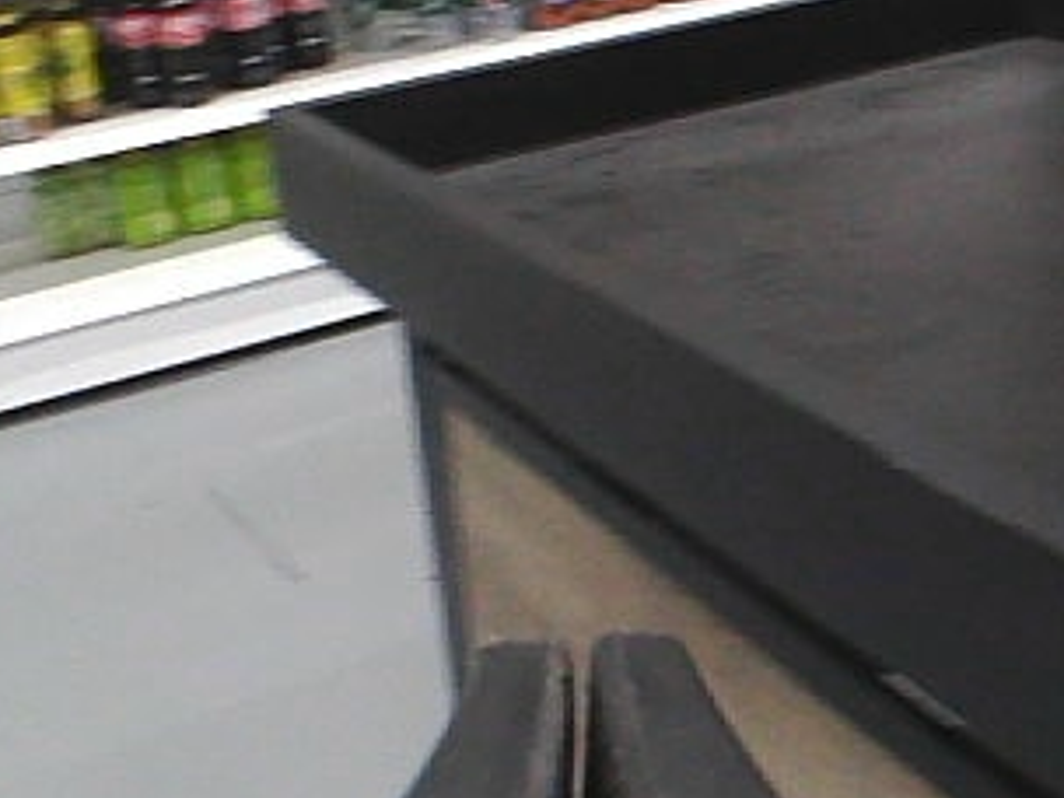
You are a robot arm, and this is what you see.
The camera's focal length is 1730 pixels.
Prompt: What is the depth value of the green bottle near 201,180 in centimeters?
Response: 313.2 centimetres

